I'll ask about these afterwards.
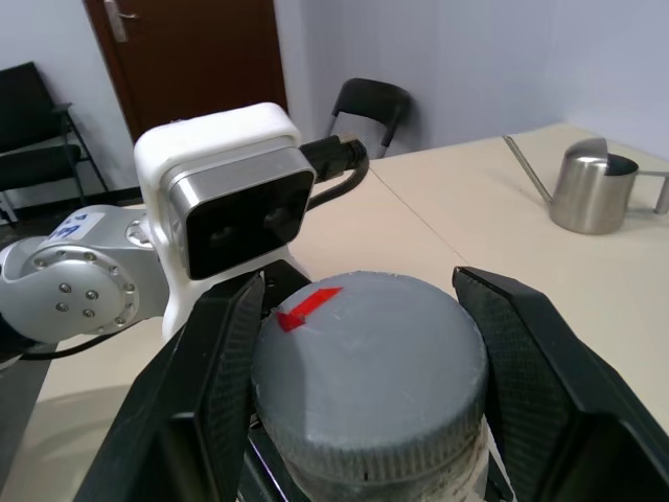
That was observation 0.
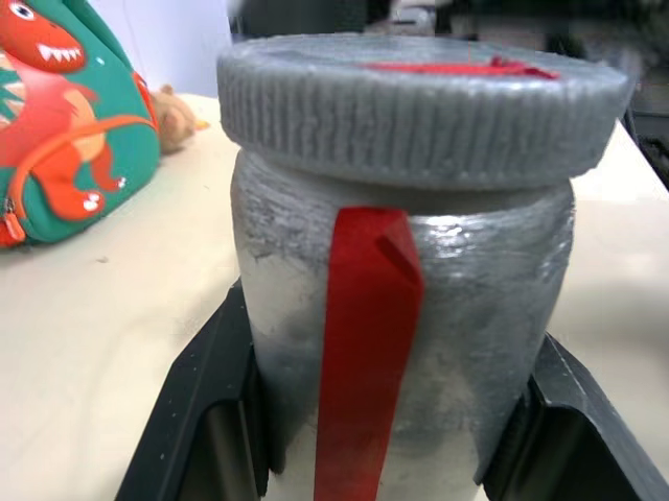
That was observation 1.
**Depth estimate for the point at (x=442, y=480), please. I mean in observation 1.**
Looks like 6.2 cm.

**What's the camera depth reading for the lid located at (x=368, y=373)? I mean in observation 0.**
7.6 cm, roughly.

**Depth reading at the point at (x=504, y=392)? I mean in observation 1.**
I'd say 5.7 cm.

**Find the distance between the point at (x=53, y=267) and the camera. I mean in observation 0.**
Depth: 19.3 cm.

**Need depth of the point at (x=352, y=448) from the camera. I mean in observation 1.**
Around 5.8 cm.

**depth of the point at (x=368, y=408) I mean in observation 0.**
Roughly 7.1 cm from the viewpoint.

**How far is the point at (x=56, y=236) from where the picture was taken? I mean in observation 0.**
Maybe 20.1 cm.

